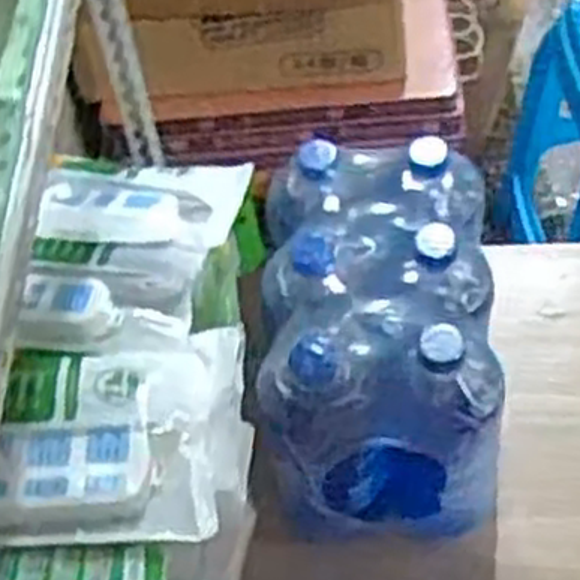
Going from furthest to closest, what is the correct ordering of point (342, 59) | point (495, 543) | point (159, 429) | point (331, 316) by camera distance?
point (342, 59) → point (495, 543) → point (331, 316) → point (159, 429)

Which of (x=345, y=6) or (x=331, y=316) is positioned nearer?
(x=331, y=316)

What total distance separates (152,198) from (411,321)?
0.259m

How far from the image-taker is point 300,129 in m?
1.232

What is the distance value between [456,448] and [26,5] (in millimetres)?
472

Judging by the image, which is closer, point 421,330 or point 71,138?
point 421,330

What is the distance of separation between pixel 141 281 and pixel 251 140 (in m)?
0.341

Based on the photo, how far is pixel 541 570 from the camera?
105.3 cm

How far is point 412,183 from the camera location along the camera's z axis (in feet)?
3.295

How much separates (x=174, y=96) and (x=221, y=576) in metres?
0.549

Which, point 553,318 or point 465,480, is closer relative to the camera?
point 465,480

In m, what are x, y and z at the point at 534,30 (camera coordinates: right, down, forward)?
(0.432, -0.460, 1.938)

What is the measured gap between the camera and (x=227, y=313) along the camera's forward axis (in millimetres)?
1008

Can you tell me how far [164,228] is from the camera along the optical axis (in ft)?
3.227

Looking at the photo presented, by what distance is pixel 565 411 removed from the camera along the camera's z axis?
1.153m

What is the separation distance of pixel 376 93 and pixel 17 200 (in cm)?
61.7

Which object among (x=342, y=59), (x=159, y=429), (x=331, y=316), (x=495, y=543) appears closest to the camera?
(x=159, y=429)

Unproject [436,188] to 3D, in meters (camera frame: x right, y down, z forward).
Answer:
(0.133, -0.092, 1.002)

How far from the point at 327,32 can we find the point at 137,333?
1.326ft

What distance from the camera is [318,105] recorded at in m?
1.223

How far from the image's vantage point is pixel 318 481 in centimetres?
98.1

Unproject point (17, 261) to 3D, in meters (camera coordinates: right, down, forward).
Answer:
(-0.157, -0.017, 0.667)

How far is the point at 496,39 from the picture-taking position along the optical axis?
1608mm
